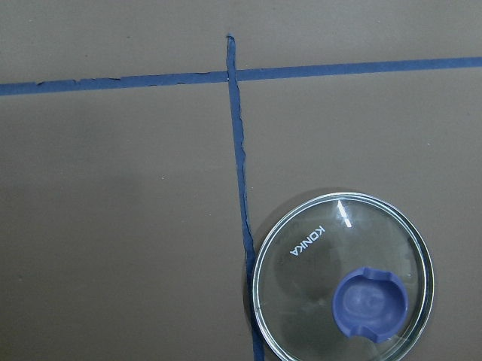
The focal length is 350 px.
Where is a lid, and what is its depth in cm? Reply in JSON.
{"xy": [369, 301], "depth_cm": 27.5}
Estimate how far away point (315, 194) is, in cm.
32.4
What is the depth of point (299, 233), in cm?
31.4
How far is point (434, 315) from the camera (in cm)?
33.7
